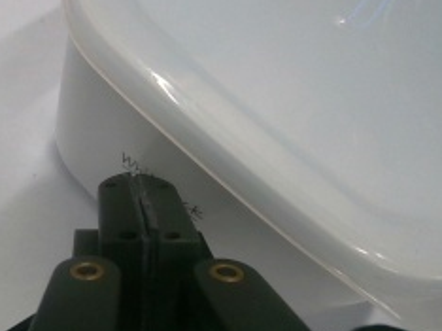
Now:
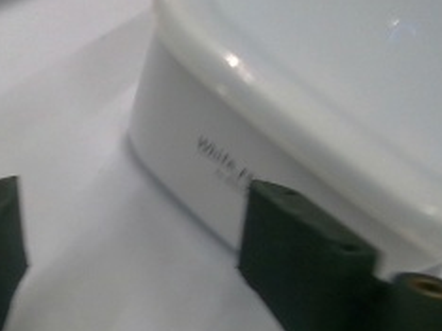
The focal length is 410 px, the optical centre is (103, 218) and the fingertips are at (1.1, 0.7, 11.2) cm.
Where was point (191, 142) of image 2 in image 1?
[116, 157]
